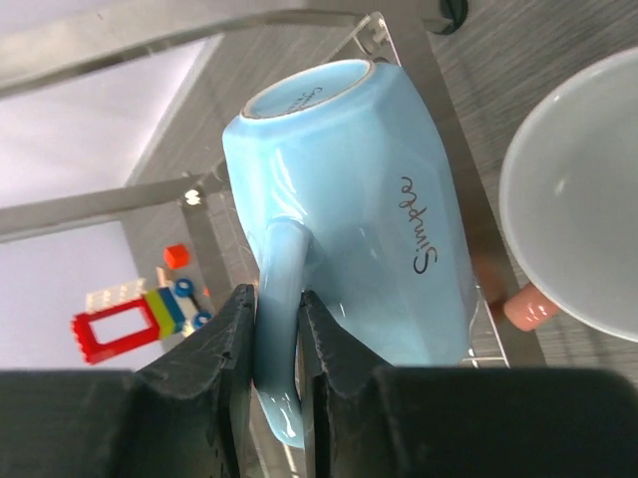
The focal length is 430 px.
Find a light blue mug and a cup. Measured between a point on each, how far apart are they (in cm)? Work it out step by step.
Light blue mug: at (341, 173), depth ≈ 12.7 cm
Cup: at (605, 201), depth ≈ 16.5 cm
Gap in the image plane ≈ 10.7 cm
Depth gap = 16.5 − 12.7 = 3.8 cm
Straight-line distance = √(gap in the image plane² + depth gap²) = √(10.7² + 3.8²) = 11.4 cm
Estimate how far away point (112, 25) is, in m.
0.161
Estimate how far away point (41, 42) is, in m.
0.157
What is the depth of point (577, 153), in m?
0.144
